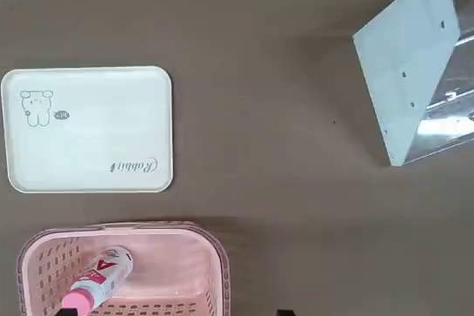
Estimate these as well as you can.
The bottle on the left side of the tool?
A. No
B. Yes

B

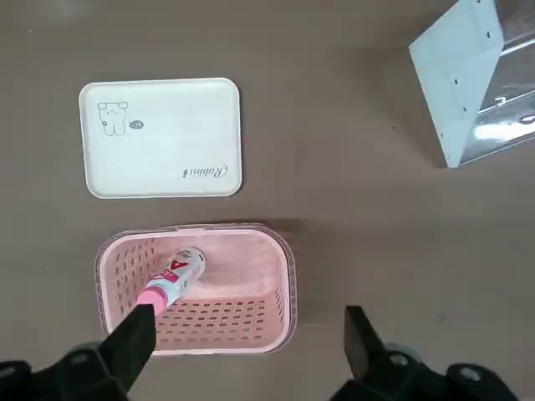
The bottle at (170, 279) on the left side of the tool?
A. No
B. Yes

B

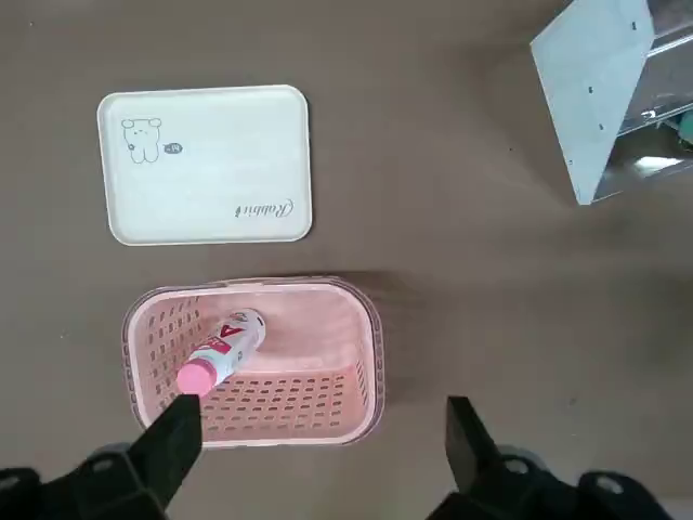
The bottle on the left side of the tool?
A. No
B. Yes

B

